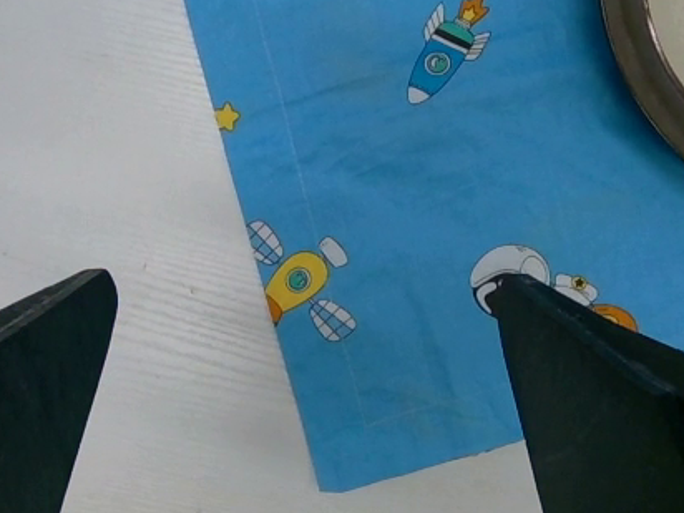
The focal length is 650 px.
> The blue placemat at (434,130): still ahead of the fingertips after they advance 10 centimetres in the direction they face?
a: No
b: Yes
b
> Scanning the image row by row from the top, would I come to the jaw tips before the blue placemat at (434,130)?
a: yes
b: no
b
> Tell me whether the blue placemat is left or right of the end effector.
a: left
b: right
b
